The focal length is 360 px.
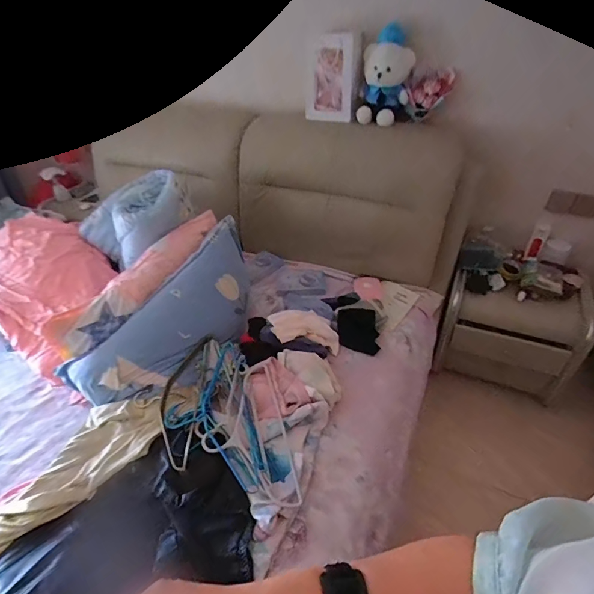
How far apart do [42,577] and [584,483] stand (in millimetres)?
1714

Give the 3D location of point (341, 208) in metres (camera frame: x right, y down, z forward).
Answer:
(0.232, -0.456, 1.885)

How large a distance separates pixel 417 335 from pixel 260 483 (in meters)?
0.834

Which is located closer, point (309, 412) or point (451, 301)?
point (309, 412)

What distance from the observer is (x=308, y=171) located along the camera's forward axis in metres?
1.863

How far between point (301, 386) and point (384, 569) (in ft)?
2.558

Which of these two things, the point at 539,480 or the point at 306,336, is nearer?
the point at 306,336

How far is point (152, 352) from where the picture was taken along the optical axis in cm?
110.0

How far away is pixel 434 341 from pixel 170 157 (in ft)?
5.277

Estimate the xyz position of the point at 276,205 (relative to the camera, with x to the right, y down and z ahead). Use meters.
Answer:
(-0.114, -0.514, 2.055)

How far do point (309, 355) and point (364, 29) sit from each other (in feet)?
4.113

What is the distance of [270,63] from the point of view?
5.232ft

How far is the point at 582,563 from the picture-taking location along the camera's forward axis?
0.786 ft

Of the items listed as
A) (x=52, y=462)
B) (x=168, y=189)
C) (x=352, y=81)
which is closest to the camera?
(x=52, y=462)

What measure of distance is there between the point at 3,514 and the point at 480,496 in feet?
5.062

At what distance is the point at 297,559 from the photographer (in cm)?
83.7

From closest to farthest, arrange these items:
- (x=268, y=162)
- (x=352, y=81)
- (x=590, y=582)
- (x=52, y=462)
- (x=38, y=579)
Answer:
(x=590, y=582)
(x=38, y=579)
(x=52, y=462)
(x=352, y=81)
(x=268, y=162)

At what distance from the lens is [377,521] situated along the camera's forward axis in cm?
94.7

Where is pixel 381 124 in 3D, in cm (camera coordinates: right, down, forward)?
(36.1, -74.0, 155.9)

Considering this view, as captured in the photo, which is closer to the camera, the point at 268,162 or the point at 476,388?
the point at 476,388

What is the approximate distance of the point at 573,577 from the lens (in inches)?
9.17

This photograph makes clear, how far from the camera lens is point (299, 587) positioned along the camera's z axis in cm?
29.1

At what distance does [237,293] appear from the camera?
130.9 cm
